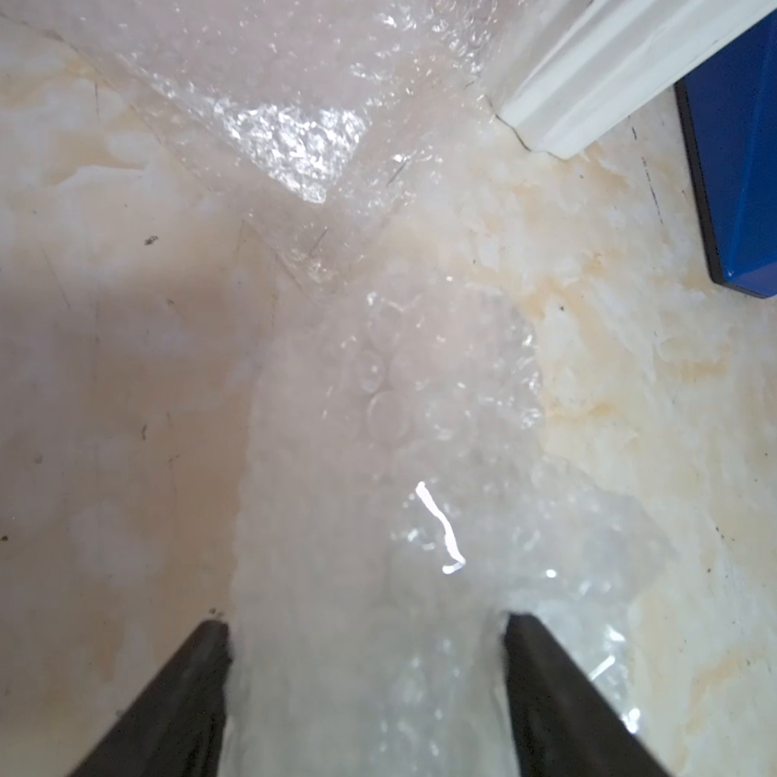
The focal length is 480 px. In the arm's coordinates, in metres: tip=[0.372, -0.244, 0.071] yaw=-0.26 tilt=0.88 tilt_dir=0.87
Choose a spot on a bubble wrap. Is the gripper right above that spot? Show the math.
Bubble wrap: pixel (297, 63)
Spot straight below the gripper: (274, 605)
Gap right in the picture: about -0.010 m, after correcting for the viewing angle (in raw pixels, the point is right of the landing spot)
Gap up in the picture: about 0.156 m
Picture right, in the arm's axes = (cos(yaw), sin(yaw)) = (cos(-0.26), sin(-0.26)) = (0.966, -0.257)
Picture up, in the arm's axes = (-sin(yaw), cos(yaw)) = (0.257, 0.966)
Move = gap right * picture right + gap up * picture up = -0.010 * (0.966, -0.257) + 0.156 * (0.257, 0.966) = (0.030, 0.153) m
Target = tip + move = (0.372, -0.244) + (0.030, 0.153) = (0.402, -0.091) m
Length of the move = sqrt(0.030^2 + 0.153^2) = 0.156 m
Lined up (within 0.02 m)? 0.156 >= 0.02, so no
